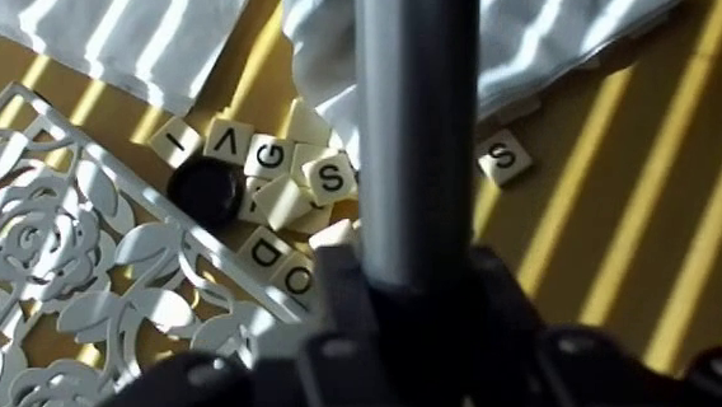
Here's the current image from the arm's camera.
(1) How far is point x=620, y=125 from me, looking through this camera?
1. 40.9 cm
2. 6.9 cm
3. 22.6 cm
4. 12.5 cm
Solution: 1
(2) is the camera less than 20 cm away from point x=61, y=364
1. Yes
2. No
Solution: 2
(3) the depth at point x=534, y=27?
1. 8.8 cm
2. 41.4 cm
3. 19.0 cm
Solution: 2
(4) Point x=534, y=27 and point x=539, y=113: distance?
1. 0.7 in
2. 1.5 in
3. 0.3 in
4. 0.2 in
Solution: 2
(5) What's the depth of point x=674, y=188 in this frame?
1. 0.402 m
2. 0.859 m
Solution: 1
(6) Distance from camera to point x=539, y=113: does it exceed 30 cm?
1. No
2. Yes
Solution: 2
